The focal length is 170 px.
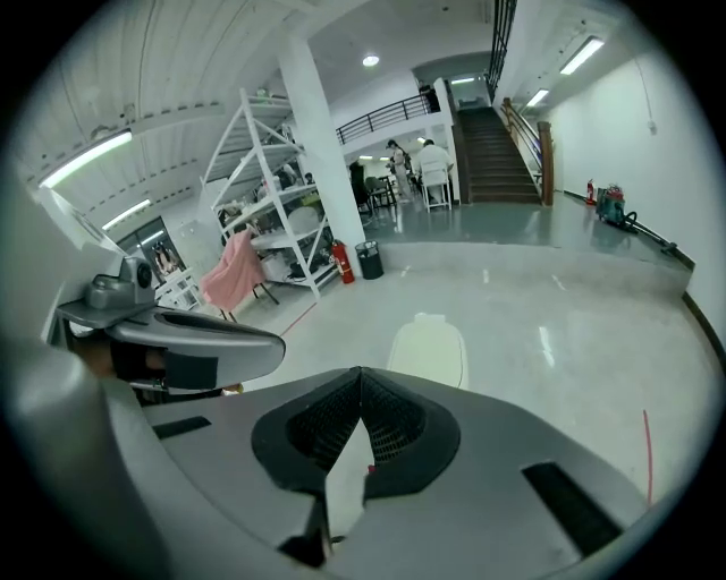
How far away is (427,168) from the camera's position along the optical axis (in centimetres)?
205.5

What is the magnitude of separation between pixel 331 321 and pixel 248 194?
99.61 inches

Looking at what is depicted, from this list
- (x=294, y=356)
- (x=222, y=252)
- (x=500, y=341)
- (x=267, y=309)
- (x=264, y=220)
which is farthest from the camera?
(x=222, y=252)

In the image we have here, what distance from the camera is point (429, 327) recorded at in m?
0.519

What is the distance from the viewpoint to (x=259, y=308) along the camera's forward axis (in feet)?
5.862

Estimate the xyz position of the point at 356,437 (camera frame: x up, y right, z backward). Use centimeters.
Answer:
(-67.7, -3.1, -62.9)

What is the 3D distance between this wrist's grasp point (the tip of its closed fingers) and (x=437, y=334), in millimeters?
453

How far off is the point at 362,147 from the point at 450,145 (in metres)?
5.429

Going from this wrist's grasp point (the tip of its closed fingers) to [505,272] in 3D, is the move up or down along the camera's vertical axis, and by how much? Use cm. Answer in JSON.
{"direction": "up", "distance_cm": 17.9}

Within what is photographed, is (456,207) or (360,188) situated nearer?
(456,207)

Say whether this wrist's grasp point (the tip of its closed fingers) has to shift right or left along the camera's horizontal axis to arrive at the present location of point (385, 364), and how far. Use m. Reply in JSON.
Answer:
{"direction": "right", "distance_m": 0.121}

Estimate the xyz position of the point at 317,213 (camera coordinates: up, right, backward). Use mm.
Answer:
(716, -446, -1534)

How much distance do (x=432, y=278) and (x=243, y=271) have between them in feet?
5.747

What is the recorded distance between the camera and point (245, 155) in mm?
1644

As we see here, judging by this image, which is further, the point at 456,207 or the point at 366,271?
the point at 456,207

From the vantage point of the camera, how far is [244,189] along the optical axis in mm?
1873

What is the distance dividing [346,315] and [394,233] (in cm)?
106.1

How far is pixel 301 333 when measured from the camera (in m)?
1.248

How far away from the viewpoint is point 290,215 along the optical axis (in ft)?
4.648

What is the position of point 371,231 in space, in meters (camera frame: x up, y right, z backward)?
(0.728, 0.100, -2.136)

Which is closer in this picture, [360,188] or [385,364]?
[385,364]

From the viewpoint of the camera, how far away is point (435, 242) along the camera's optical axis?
1351mm

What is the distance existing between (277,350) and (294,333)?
1.269 m

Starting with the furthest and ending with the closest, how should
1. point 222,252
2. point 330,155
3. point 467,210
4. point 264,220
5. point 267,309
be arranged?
point 222,252
point 264,220
point 467,210
point 267,309
point 330,155

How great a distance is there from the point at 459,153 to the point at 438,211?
1.102 metres

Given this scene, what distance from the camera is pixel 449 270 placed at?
1.402 m

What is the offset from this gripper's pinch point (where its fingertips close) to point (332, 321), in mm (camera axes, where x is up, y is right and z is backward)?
(-199, -227, -1175)
